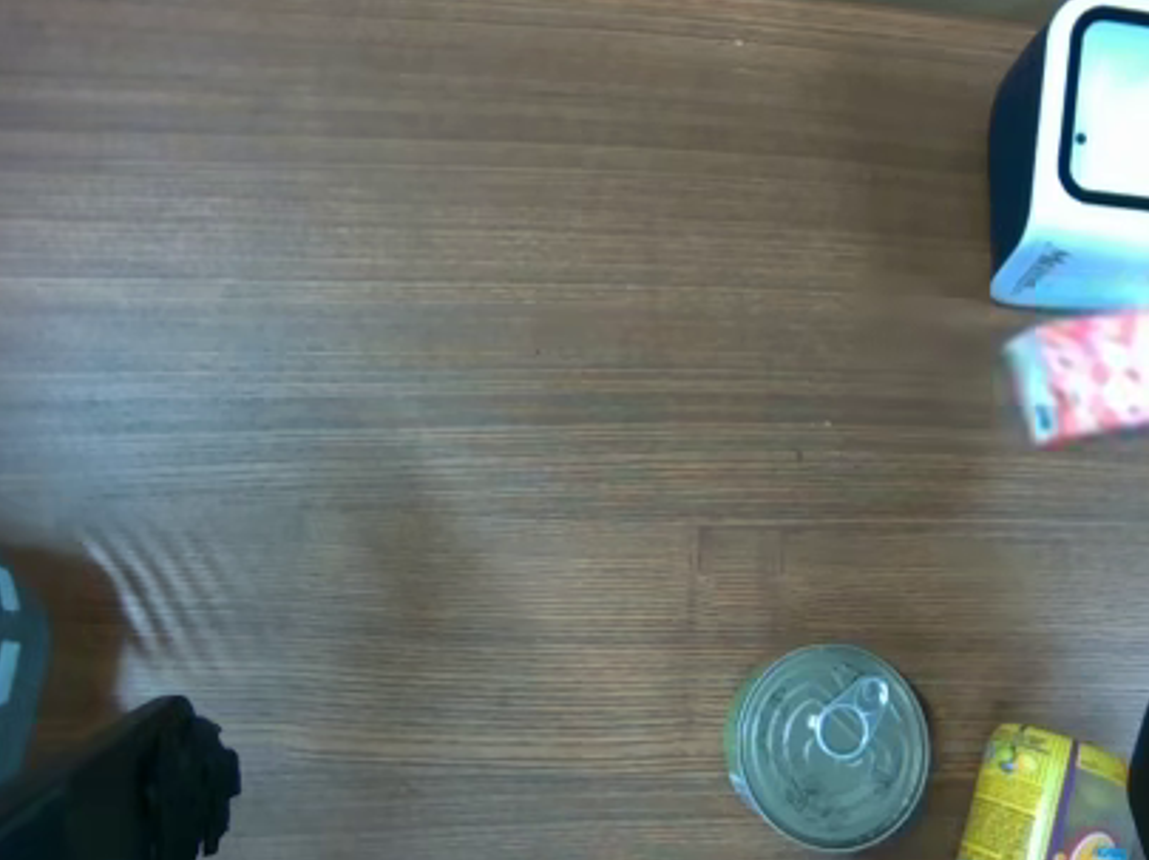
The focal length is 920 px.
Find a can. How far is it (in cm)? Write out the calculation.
Location: (826, 739)
Opposite edges: (756, 673), (905, 821)
Span in the image = √((905 - 756)² + (821 - 673)²) = 210 px
Actual span ≈ 7.8 cm
Depth = focal length · actual span / span in the image = 920 · 7.8 / 210 = 34.2 cm
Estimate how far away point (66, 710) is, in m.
0.348
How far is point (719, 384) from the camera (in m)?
0.418
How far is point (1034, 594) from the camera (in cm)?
40.9
